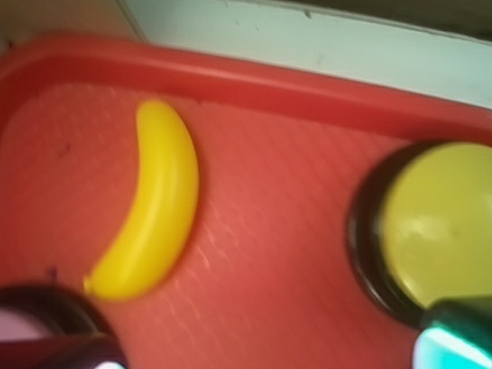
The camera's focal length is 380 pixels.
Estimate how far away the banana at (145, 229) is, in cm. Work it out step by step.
Actual size ≈ 8.2 cm
Edges: (123, 300), (180, 118)
Apparent size = √((180 − 123)² + (300 − 118)²) = 191 px
Depth = focal length × actual size / apparent size = 380 × 8.2 / 191 = 16.3 cm
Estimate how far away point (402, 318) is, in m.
0.160
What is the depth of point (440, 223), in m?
0.138
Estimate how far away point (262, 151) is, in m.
0.177
